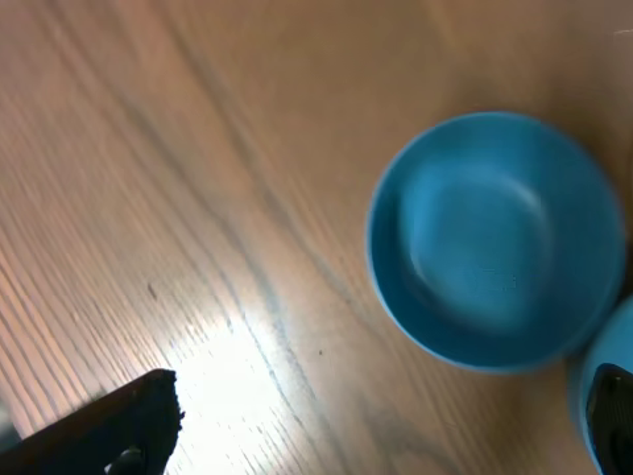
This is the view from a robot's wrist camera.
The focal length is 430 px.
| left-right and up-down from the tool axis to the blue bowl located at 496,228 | right by 95 millimetres / down by 69 millimetres |
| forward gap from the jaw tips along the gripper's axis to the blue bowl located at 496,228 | 233 millimetres |
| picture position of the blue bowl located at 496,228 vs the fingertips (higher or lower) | higher |
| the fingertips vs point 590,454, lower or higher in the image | higher |
